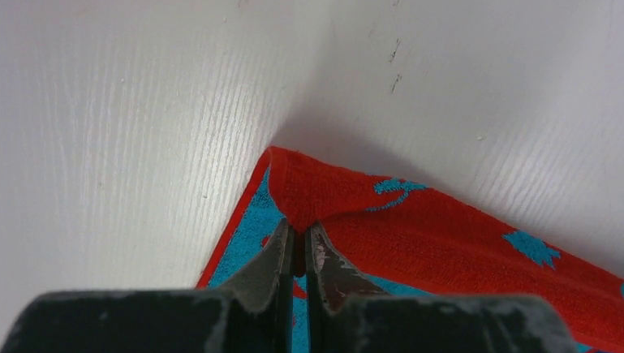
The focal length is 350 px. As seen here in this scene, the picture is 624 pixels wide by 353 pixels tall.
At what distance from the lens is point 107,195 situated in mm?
208

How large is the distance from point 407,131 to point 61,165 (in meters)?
0.20

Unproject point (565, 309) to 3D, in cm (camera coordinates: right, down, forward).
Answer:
(13.8, 7.2, 19.0)

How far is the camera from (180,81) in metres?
0.19

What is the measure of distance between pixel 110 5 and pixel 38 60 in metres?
0.05

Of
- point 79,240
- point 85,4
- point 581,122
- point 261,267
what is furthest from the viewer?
point 79,240

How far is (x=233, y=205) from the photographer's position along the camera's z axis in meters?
0.21

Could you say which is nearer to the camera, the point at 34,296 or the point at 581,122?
the point at 581,122

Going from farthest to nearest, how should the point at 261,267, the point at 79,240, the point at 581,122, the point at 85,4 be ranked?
the point at 79,240, the point at 581,122, the point at 85,4, the point at 261,267

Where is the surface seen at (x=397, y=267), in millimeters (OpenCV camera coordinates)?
(42, 45, 175)

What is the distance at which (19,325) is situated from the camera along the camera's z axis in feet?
0.10

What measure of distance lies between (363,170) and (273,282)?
13.3cm

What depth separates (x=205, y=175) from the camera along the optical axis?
0.671ft

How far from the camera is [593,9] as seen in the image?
0.585 feet

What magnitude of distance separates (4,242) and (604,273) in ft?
1.24

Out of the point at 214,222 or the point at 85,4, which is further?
the point at 214,222

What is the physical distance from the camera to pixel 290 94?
190mm

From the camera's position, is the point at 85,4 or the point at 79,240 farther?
the point at 79,240

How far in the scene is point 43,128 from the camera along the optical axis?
0.635ft

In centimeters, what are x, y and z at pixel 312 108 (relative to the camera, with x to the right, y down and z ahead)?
(0.0, -3.7, 19.3)

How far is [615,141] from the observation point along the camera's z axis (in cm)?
20.2

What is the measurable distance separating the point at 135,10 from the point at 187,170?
3.41 inches

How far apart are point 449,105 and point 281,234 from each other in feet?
0.42
